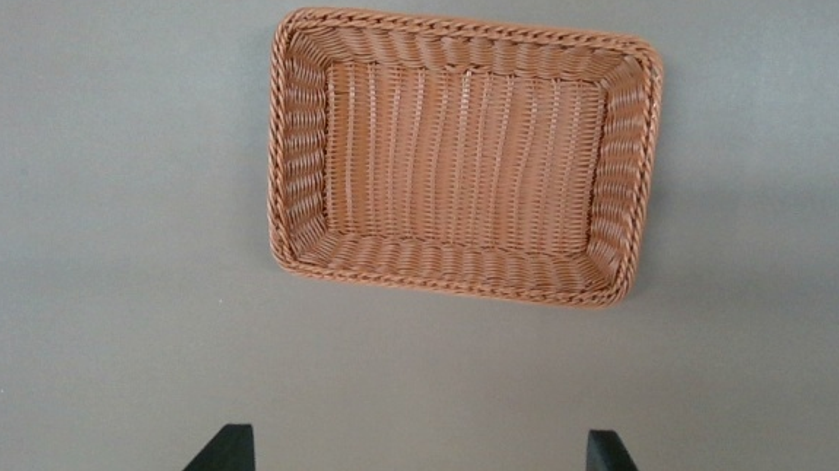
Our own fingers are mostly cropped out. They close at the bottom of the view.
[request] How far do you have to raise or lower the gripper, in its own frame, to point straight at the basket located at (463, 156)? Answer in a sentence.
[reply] According to the wrist camera, the basket located at (463, 156) sits relative to the claw's center line at 0.116 meters up.
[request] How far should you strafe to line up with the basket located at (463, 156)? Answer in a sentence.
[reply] The left/right displacement of the basket located at (463, 156) relative to the tool tip is 0.016 meters right.
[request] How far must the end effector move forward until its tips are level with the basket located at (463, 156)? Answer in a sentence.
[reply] For the fingertips to be even with the basket located at (463, 156), the arm must advance 0.407 meters.
